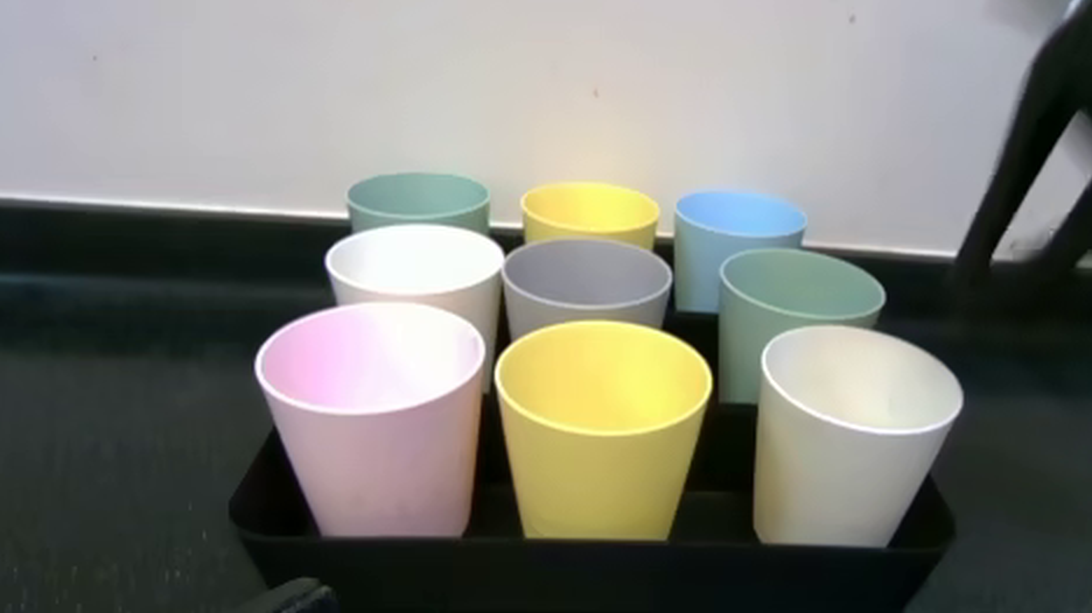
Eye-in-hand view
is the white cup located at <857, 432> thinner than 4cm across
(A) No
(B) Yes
A
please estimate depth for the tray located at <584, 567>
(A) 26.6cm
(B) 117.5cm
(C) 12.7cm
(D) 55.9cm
A
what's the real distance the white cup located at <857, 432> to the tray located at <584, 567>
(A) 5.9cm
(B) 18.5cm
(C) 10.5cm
C
